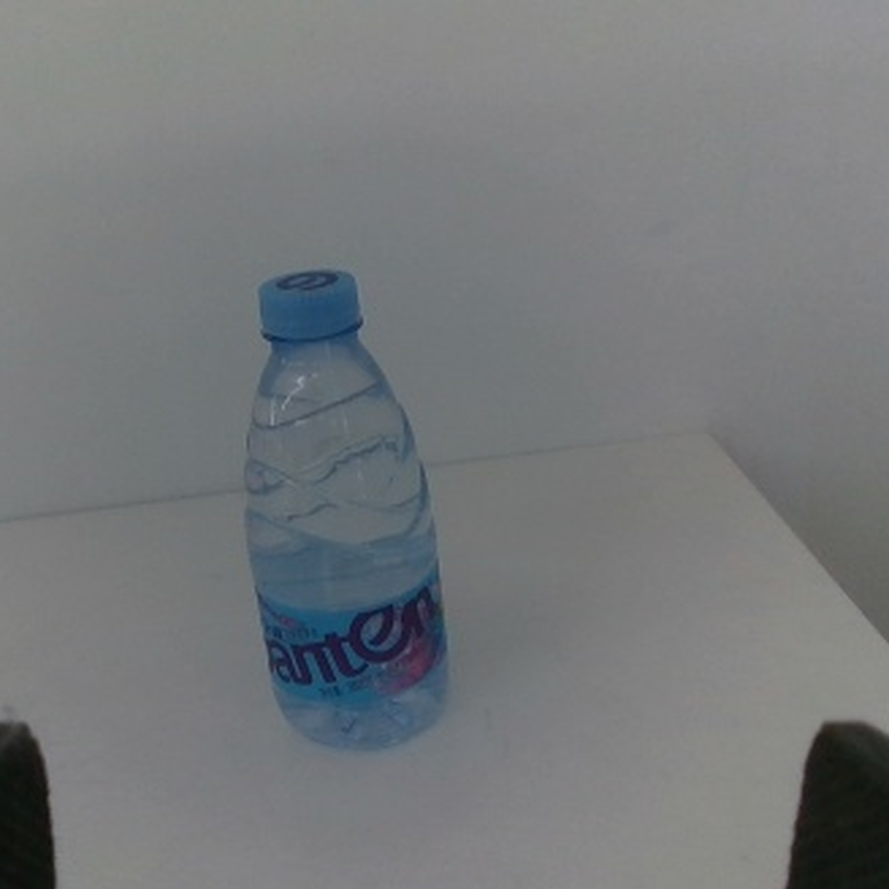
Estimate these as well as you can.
Input: Is the bottle more than 3 centimetres in width? Reply YES or NO.
Output: YES.
Input: need width of the blue cap
(in centimeters) Round it. Don't use digits.
Output: Three centimetres.
Input: how long is the thing, the bottle
(in centimeters) Round it. Don't use digits.
Output: Sixteen centimetres.
Input: What's the depth to the blue cap in centimeters? Round it. Don't use digits.
Output: Thirty-seven centimetres.
